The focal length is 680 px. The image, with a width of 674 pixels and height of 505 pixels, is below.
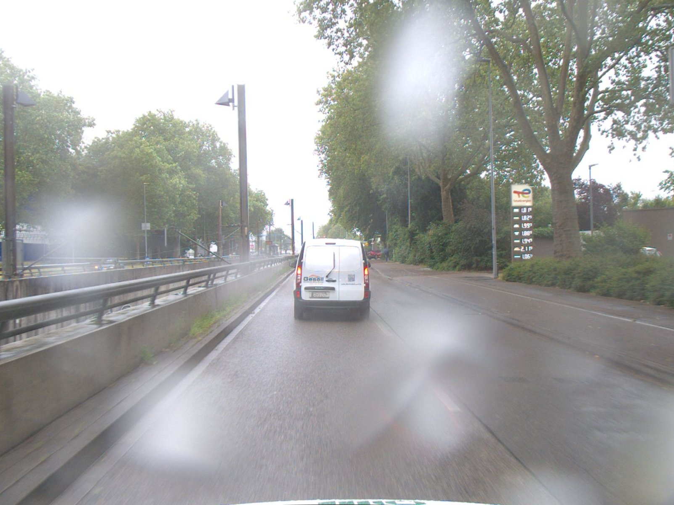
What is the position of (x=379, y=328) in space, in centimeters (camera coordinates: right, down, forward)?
(88, 151, 1415)

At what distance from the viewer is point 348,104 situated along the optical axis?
4632 cm

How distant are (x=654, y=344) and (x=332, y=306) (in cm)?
639

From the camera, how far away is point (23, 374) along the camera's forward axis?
16.1ft

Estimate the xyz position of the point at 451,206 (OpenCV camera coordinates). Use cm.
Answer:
(855, -329, 5070)

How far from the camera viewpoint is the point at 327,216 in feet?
48.1

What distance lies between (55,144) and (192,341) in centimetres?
6288

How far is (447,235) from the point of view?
49151 mm

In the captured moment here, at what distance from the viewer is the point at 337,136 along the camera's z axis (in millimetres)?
46124

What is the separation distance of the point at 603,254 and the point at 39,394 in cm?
2533

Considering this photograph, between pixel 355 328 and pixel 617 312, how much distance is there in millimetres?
5969

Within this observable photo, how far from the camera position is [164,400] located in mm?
7010

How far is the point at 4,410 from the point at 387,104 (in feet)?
138

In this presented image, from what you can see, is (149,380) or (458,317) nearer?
(149,380)

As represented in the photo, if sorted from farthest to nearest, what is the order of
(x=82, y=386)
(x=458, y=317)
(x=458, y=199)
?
(x=458, y=199)
(x=458, y=317)
(x=82, y=386)

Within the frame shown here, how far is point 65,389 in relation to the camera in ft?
18.7

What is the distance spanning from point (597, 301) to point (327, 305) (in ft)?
26.6

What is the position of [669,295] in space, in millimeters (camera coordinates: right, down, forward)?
(7912, 971, 16196)

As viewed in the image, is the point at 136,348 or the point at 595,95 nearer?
the point at 136,348

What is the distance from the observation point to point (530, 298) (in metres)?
20.1

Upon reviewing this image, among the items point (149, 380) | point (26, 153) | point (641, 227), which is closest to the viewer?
point (149, 380)

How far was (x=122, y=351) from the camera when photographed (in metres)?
7.46

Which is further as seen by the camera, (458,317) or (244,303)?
(244,303)
